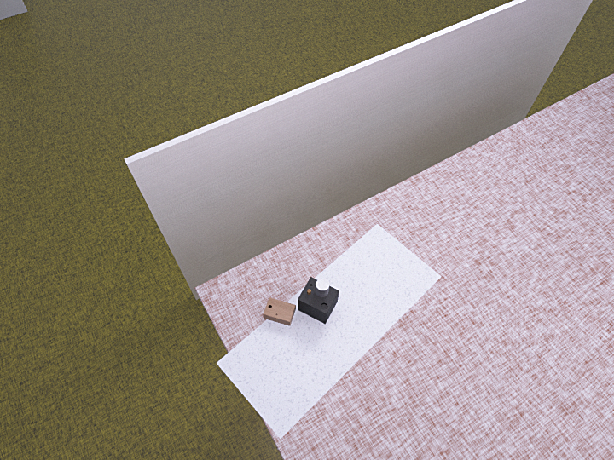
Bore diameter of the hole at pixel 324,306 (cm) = 1.8 cm
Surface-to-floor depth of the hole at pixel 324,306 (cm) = 0.8 cm
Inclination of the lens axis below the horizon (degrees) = 58 degrees
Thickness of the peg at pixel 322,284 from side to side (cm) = 3.3 cm
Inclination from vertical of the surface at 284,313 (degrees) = 90 degrees
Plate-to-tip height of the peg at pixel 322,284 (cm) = 4.2 cm
